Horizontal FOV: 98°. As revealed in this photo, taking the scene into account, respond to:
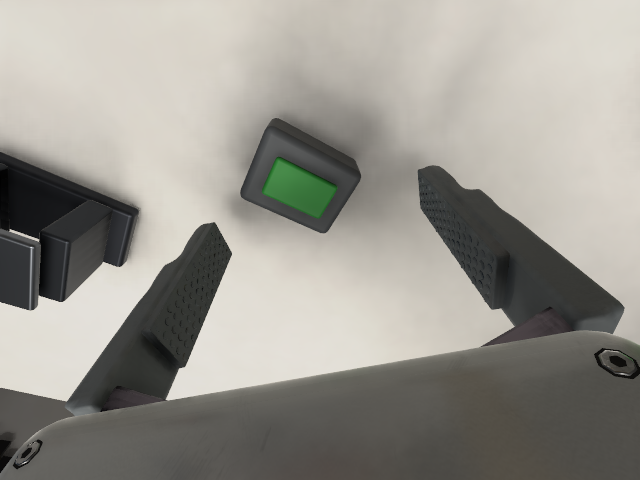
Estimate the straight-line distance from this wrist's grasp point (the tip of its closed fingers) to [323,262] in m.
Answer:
0.07

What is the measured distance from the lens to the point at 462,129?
0.526 ft

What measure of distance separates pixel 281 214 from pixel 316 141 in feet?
0.14

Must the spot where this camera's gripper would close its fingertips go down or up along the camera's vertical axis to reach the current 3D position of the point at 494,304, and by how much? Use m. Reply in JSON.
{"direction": "down", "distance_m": 0.033}

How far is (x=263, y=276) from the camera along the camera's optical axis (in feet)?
0.71

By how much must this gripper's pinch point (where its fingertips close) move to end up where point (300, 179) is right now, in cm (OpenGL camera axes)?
(-0.8, 1.8, 0.5)

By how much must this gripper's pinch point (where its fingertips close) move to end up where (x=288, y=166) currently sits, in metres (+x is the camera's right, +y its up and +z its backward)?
(-0.014, 0.023, 0.008)

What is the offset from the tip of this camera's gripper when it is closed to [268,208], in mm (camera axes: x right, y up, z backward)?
(-27, 5, -9)

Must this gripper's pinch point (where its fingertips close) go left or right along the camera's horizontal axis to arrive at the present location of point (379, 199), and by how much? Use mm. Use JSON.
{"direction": "right", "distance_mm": 41}

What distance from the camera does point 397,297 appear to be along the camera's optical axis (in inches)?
9.18

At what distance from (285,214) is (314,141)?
4.2 centimetres

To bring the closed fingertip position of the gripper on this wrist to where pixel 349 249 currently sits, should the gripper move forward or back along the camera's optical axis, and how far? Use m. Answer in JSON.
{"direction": "forward", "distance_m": 0.059}

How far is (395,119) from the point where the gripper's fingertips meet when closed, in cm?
7.1

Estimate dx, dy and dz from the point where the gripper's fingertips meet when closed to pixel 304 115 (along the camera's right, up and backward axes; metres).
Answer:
(-0.007, 0.056, -0.009)

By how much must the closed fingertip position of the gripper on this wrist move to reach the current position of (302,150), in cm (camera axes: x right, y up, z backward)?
(-0.7, 3.1, 0.8)

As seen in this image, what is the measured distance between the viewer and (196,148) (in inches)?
6.41

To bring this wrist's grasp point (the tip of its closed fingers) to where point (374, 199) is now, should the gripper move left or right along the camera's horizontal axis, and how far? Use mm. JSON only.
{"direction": "right", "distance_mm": 37}

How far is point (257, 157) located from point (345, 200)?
51 millimetres

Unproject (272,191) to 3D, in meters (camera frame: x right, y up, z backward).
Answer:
(-0.025, 0.025, -0.144)

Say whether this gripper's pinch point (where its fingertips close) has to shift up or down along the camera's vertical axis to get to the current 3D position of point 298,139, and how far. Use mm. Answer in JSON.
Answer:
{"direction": "up", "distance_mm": 37}
